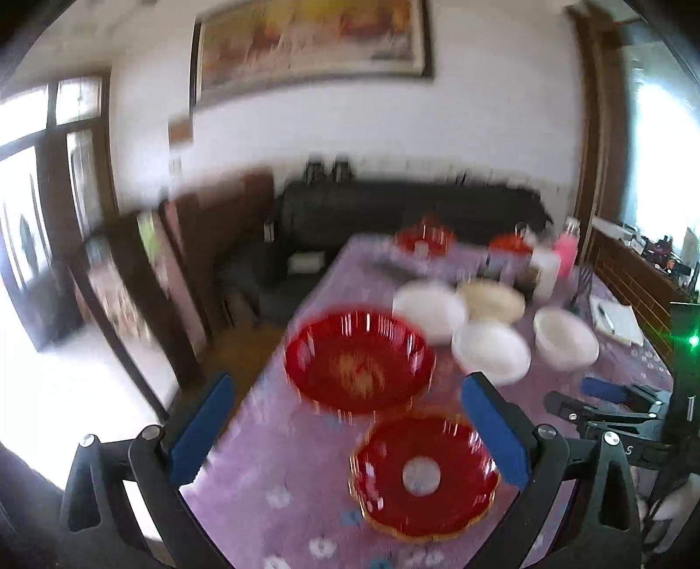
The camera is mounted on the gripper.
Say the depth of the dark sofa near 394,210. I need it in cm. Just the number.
156.5
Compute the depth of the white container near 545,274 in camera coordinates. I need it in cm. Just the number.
52.1
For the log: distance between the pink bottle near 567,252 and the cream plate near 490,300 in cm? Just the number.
36.7
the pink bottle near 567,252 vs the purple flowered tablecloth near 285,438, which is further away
pink bottle
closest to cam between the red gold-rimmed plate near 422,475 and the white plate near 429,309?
red gold-rimmed plate
